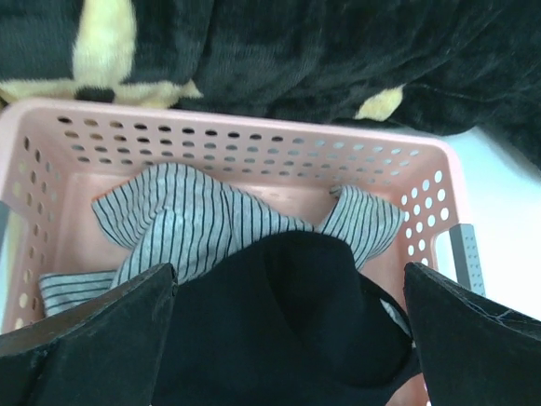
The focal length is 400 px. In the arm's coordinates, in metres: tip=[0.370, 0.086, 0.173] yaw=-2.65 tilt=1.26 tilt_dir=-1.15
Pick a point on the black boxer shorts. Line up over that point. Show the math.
Black boxer shorts: pixel (280, 336)
Going straight down, the gripper lands at: (260, 302)
Offset right in the image ≈ 0.013 m
Offset up in the image ≈ -0.017 m
Image right, in the arm's axes = (cos(yaw), sin(yaw)) = (cos(-2.65), sin(-2.65)) = (-0.882, -0.472)
Image up, in the arm's axes = (-sin(yaw), cos(yaw)) = (0.472, -0.882)
Move = offset right × image right + offset up × image up = 0.013 × (-0.882, -0.472) + (-0.017) × (0.472, -0.882) = (-0.019, 0.009) m
New position = tip + move = (0.370, 0.086) + (-0.019, 0.009) = (0.351, 0.095) m
Length of the move = √((-0.019)² + 0.009²) = 0.021 m
Lined up already (within 0.02 m)? 0.021 ≥ 0.02, so no
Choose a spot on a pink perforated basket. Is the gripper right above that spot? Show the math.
Pink perforated basket: pixel (244, 155)
Going straight down, the gripper lands at: (260, 302)
Offset right in the image ≈ -0.009 m
Offset up in the image ≈ 0.111 m
Image right, in the arm's axes = (cos(yaw), sin(yaw)) = (cos(-2.65), sin(-2.65)) = (-0.882, -0.472)
Image up, in the arm's axes = (-sin(yaw), cos(yaw)) = (0.472, -0.882)
Move = offset right × image right + offset up × image up = -0.009 × (-0.882, -0.472) + 0.111 × (0.472, -0.882) = (0.060, -0.094) m
New position = tip + move = (0.370, 0.086) + (0.060, -0.094) = (0.430, -0.008) m
Length of the move = √(0.060² + (-0.094)²) = 0.112 m
Lined up (within 0.02 m)? 0.112 ≥ 0.02, so no
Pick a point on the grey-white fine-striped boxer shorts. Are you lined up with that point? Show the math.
Grey-white fine-striped boxer shorts: pixel (179, 228)
Going straight down, the gripper lands at: (260, 302)
Offset right in the image ≈ -0.047 m
Offset up in the image ≈ 0.049 m
Image right, in the arm's axes = (cos(yaw), sin(yaw)) = (cos(-2.65), sin(-2.65)) = (-0.882, -0.472)
Image up, in the arm's axes = (-sin(yaw), cos(yaw)) = (0.472, -0.882)
Move = offset right × image right + offset up × image up = -0.047 × (-0.882, -0.472) + 0.049 × (0.472, -0.882) = (0.065, -0.021) m
New position = tip + move = (0.370, 0.086) + (0.065, -0.021) = (0.435, 0.065) m
Length of the move = √(0.065² + (-0.021)²) = 0.068 m
Lined up (within 0.02 m)? 0.068 ≥ 0.02, so no
